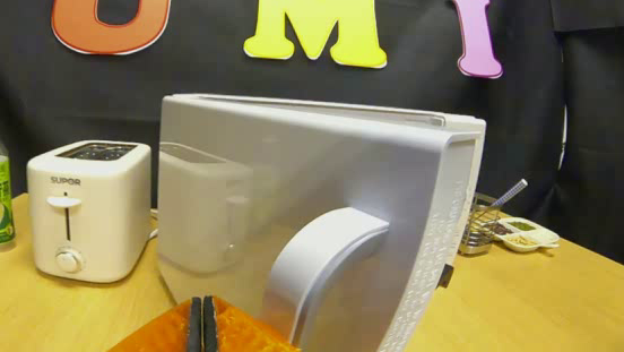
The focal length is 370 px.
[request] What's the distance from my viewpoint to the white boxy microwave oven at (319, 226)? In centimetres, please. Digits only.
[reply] 13.7
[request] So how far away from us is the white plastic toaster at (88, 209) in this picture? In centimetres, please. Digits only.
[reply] 31.9
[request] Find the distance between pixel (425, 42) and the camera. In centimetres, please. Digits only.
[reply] 82.6
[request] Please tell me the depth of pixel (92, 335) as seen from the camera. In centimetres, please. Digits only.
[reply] 25.9
